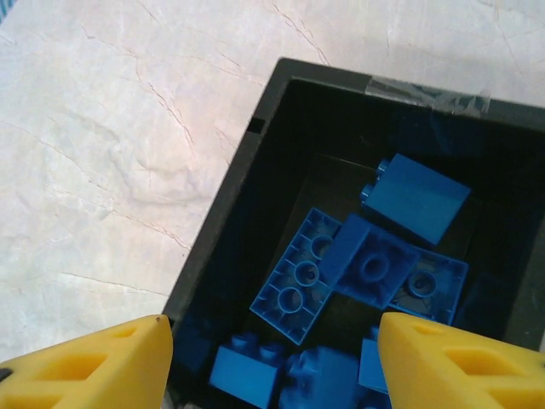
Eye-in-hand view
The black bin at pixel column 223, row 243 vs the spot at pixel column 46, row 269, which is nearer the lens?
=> black bin at pixel column 223, row 243
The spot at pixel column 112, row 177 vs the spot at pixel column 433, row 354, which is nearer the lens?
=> spot at pixel column 433, row 354
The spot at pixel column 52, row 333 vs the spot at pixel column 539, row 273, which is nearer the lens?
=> spot at pixel column 539, row 273
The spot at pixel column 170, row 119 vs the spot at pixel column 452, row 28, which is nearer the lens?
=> spot at pixel column 452, row 28
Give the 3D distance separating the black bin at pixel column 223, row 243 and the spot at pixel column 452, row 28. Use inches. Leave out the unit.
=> 8.0
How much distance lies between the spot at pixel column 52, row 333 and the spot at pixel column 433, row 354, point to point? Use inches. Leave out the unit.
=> 10.2
